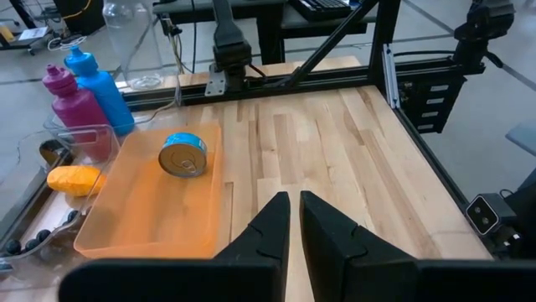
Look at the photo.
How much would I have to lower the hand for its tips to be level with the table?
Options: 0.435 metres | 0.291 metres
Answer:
0.291 metres
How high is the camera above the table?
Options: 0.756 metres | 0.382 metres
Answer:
0.382 metres
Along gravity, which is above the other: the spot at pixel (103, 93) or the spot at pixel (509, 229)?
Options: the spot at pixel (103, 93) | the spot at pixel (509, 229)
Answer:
the spot at pixel (103, 93)
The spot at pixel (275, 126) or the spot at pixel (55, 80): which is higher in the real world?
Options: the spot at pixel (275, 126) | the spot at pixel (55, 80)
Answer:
the spot at pixel (55, 80)
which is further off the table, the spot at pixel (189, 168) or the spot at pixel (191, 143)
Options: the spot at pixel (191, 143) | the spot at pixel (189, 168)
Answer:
the spot at pixel (191, 143)
